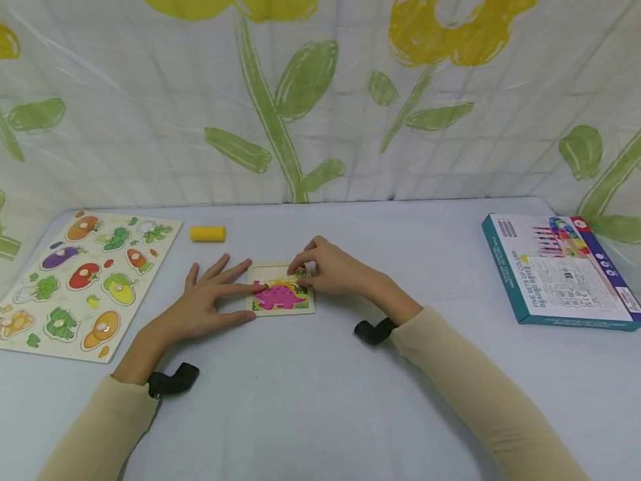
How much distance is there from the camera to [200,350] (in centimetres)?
44.6

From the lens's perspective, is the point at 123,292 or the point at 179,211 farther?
the point at 179,211

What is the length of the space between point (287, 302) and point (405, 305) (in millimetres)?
185

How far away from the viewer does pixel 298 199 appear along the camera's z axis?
2.112 ft

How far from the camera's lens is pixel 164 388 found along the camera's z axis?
15.40 inches

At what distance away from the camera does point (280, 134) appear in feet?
1.702

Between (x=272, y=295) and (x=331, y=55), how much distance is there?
1.262 ft

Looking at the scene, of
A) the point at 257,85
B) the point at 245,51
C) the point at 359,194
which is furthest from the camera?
the point at 359,194

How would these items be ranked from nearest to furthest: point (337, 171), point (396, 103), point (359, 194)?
1. point (396, 103)
2. point (337, 171)
3. point (359, 194)

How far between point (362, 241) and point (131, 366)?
42.0 cm

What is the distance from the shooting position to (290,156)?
55.6 centimetres

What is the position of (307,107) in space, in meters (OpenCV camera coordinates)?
(-0.020, -0.218, 0.466)

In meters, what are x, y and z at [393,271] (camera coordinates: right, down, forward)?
(0.136, 0.064, 0.603)

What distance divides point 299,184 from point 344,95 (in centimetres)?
20.8

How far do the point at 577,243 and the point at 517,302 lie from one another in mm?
177

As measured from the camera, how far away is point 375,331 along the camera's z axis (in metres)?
0.438

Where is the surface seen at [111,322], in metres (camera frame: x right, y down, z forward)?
(-0.320, 0.139, 0.464)

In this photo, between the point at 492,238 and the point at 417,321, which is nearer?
the point at 417,321

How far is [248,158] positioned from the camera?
0.521 metres

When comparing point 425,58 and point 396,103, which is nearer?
point 425,58

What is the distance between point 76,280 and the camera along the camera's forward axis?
0.504 metres

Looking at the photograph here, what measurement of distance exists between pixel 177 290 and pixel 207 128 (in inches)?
11.50

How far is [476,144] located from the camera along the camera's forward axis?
1.793 ft
